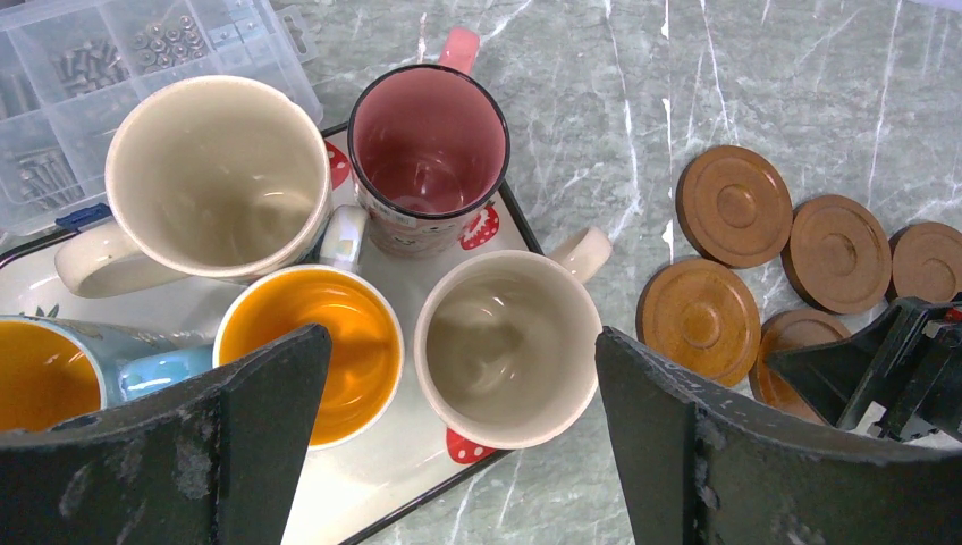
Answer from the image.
Q: I want to know the distance between the gripper fingertips and the strawberry-print tray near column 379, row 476. I need it in inches. Round it. Just the number.
A: 9
